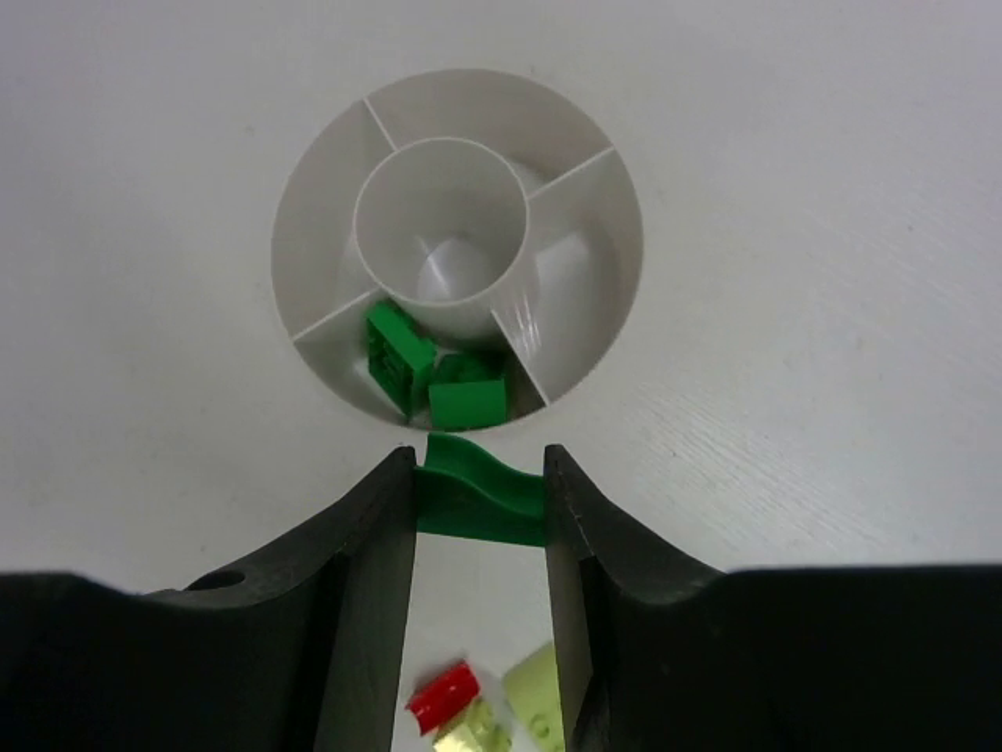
As seen in the frame, should the small green lego at (401, 356) be carried up or down to reach the pale yellow lego at (529, 682)?
Answer: down
Would the small green lego at (401, 356) be too wide to fit between fingers spread 5 centimeters apart? (Y/N)
Answer: N.
